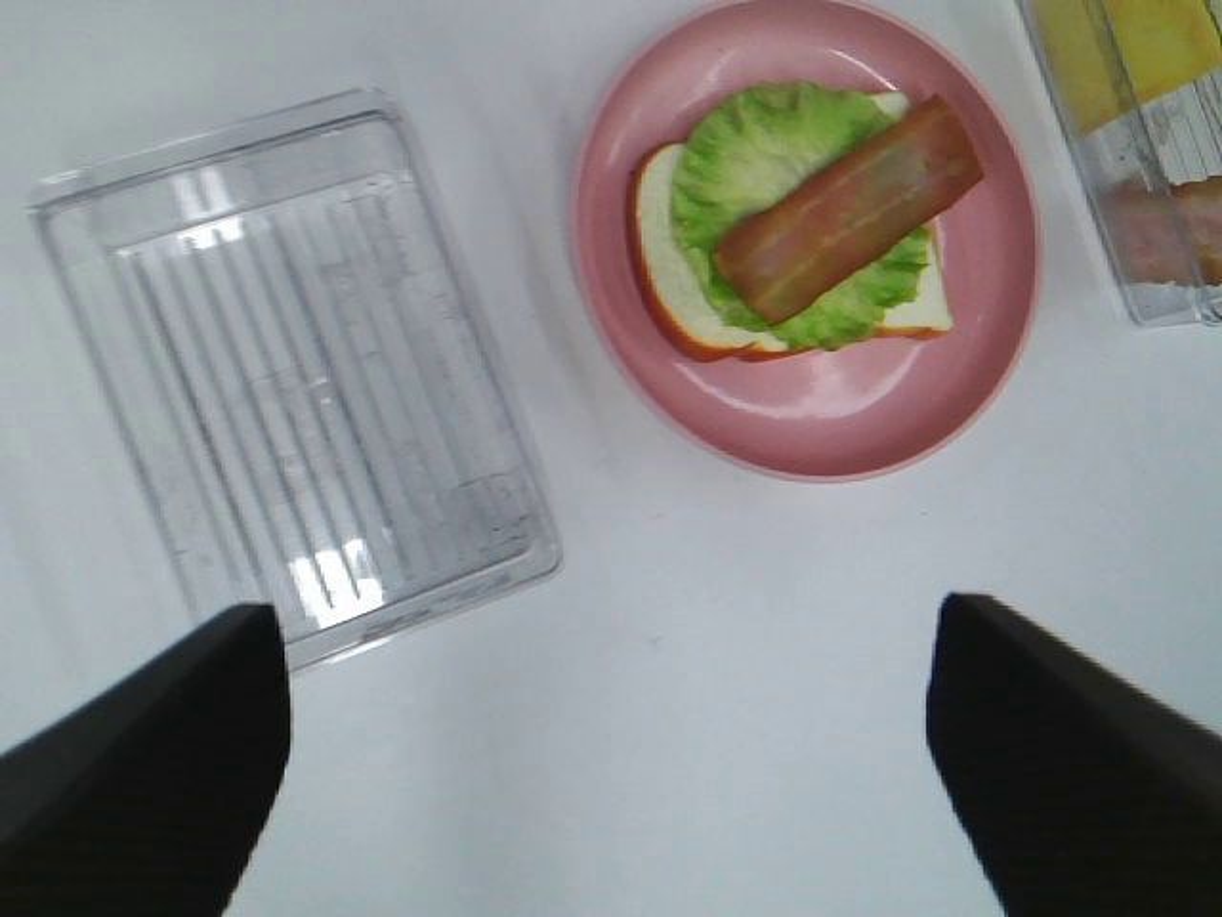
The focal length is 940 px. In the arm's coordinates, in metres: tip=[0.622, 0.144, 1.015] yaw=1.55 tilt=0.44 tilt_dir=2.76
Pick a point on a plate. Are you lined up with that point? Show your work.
Plate: pixel (863, 409)
Going straight down, the gripper lands at: (481, 521)
Offset right in the image ≈ 0.170 m
Offset up in the image ≈ 0.052 m
Image right, in the arm's axes = (cos(yaw), sin(yaw)) = (cos(1.55), sin(1.55)) = (0.021, 1.000)
Image up, in the arm's axes = (-sin(yaw), cos(yaw)) = (-1.000, 0.021)
Move = offset right × image right + offset up × image up = 0.170 × (0.021, 1.000) + 0.052 × (-1.000, 0.021) = (-0.048, 0.171) m
Target = tip + move = (0.622, 0.144) + (-0.048, 0.171) = (0.574, 0.315) m
Length of the move = √((-0.048)² + 0.171²) = 0.178 m
Lined up (within 0.02 m)? 0.178 ≥ 0.02, so no
